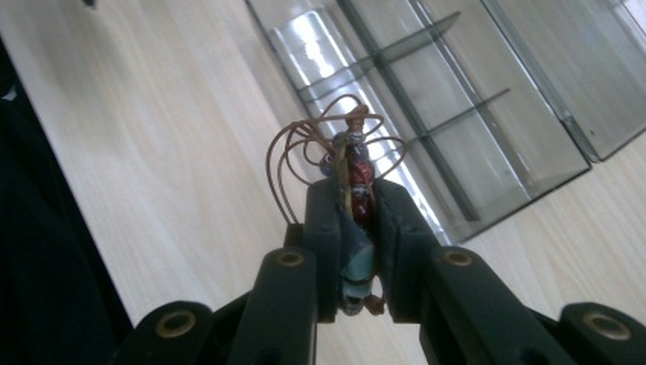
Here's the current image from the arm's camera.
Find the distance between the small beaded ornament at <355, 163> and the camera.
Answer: 10 centimeters
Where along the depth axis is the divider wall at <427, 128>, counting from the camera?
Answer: 22 centimeters
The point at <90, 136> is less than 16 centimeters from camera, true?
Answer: No
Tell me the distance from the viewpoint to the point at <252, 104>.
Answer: 23 centimeters
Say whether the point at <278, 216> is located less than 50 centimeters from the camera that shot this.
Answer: Yes
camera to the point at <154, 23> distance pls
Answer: 23 centimeters
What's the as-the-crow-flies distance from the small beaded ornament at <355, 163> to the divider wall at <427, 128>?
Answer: 15 centimeters
